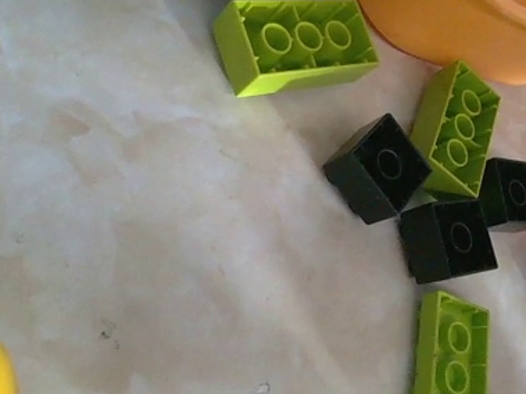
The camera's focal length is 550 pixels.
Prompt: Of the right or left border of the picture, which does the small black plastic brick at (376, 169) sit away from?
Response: left

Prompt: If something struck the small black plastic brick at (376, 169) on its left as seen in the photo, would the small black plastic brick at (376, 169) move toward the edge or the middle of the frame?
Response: the edge

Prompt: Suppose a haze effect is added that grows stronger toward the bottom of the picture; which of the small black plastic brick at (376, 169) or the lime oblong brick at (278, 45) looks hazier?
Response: the small black plastic brick

